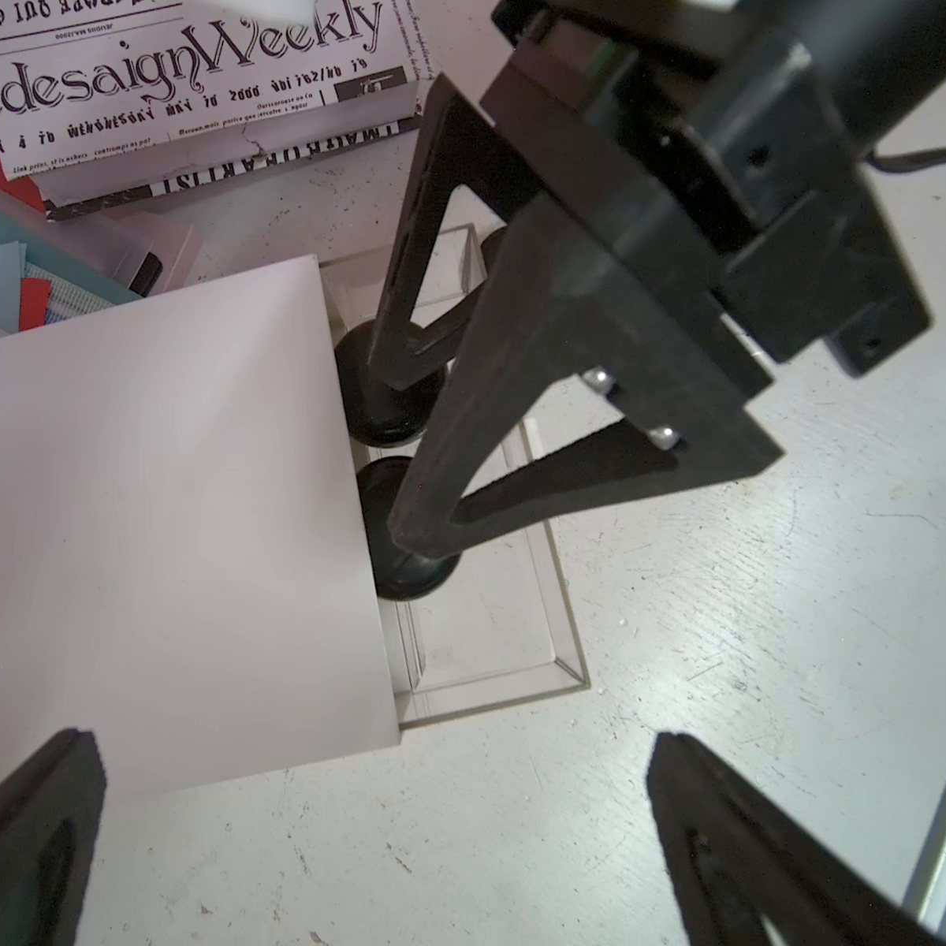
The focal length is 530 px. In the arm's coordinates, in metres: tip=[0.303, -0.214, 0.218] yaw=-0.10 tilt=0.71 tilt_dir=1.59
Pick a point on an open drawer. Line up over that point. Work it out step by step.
Open drawer: at (500, 657)
Where the gripper would land: (437, 651)
Gap right in the picture ≈ 0.034 m
Gap up in the picture ≈ -0.003 m
Picture right, in the arm's axes = (cos(yaw), sin(yaw)) = (cos(-0.10), sin(-0.10)) = (0.995, -0.100)
Picture up, in the arm's axes = (-sin(yaw), cos(yaw)) = (0.100, 0.995)
Move = gap right × picture right + gap up × picture up = 0.034 × (0.995, -0.100) + (-0.003) × (0.100, 0.995) = (0.034, -0.006) m
Target = tip + move = (0.303, -0.214) + (0.034, -0.006) = (0.337, -0.220) m
Distance to move = √(0.034² + (-0.006)²) = 0.035 m
Lined up before moving (within 0.02 m)? 0.035 ≥ 0.02, so no
